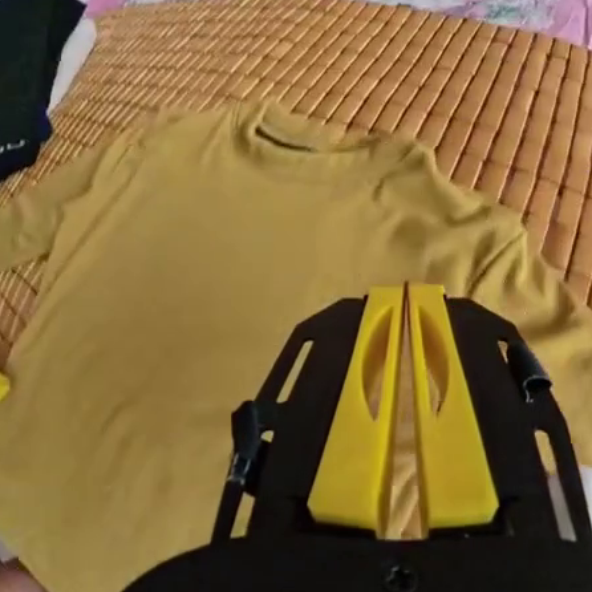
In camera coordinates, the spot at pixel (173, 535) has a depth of 0.287 metres.
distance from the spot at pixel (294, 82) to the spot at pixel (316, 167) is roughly 0.146 metres
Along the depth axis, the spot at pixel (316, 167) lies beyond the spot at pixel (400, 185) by 0.054 metres.
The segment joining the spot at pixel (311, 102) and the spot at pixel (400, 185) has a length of 0.169 metres.
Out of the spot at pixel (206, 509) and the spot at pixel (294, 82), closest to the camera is the spot at pixel (206, 509).
